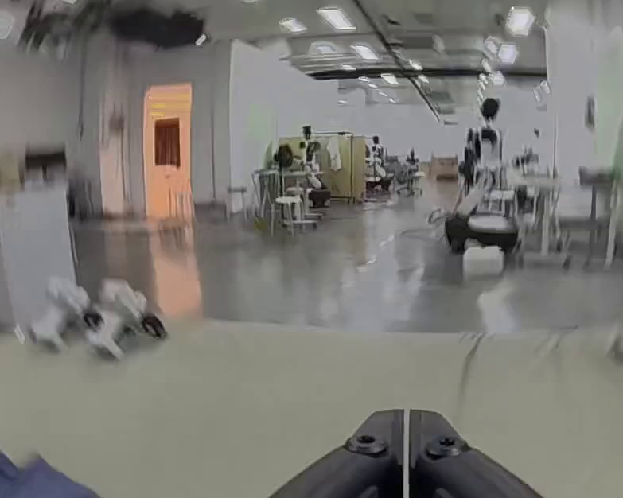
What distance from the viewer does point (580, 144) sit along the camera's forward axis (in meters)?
5.17

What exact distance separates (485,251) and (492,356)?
108.30 inches

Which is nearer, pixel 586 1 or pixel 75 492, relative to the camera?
pixel 75 492

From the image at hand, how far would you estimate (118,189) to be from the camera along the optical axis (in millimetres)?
7517

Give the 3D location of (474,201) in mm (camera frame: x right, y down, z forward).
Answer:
(1576, -461, 4176)

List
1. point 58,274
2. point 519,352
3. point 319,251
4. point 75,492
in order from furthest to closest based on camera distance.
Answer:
point 319,251 > point 58,274 > point 519,352 > point 75,492

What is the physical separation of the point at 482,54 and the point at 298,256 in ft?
16.12

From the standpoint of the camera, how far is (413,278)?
3.64 m

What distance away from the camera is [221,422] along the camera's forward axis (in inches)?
32.22

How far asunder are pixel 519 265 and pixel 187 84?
611.1 centimetres

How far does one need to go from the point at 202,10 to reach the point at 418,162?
4.63m

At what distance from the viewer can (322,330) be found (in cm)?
125.8

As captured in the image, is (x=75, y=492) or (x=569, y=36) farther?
(x=569, y=36)

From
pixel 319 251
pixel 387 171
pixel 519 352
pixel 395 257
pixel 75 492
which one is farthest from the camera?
pixel 387 171

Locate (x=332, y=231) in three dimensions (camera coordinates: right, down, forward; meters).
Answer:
(0.276, -0.232, 5.898)

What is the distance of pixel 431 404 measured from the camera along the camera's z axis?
0.82m

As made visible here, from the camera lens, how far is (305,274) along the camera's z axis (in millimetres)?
4028

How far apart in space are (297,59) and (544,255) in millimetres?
5622

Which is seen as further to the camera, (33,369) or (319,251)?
(319,251)

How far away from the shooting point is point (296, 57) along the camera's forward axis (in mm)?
7473

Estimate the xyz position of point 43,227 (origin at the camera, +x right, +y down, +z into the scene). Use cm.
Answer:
(-176.6, -12.2, 267.7)

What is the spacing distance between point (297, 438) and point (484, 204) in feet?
14.07

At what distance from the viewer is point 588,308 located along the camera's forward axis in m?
2.50
